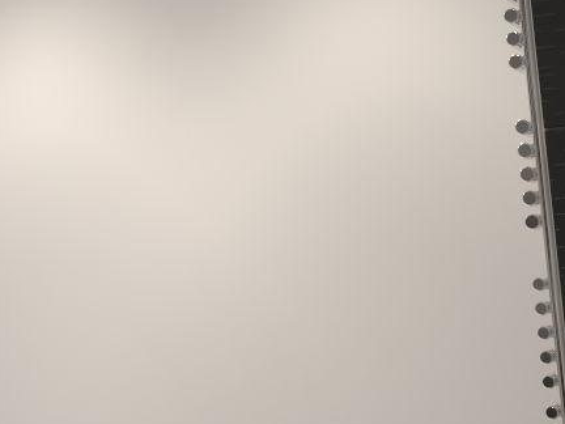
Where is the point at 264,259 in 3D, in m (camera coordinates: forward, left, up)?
(3.15, 0.05, -0.13)

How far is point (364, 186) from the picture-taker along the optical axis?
3029 millimetres

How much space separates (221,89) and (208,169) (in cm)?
23

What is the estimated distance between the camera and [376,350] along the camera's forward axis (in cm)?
301

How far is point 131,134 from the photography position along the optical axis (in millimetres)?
3339

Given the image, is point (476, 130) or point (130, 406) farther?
point (130, 406)

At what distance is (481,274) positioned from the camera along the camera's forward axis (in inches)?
114

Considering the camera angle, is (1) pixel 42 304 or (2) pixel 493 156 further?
(1) pixel 42 304

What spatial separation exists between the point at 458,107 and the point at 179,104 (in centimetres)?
81

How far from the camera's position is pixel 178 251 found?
3.27m

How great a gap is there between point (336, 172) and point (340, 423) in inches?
25.7

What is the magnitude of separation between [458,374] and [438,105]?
0.67m

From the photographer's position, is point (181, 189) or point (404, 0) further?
point (181, 189)

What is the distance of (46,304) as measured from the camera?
346 cm

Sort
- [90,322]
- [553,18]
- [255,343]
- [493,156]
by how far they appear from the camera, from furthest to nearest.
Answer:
[90,322] → [255,343] → [493,156] → [553,18]

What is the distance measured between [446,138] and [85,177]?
110 centimetres

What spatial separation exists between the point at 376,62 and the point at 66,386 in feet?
4.36

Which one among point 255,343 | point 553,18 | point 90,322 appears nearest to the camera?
point 553,18

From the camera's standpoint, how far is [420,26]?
2963mm

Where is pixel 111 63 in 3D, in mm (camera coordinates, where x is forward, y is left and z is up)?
(3369, 502, 436)

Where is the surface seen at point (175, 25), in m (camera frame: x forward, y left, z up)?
(3.28, 0.30, 0.53)

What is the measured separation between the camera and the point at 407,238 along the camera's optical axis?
2.98 metres

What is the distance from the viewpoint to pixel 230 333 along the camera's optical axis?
10.5 feet
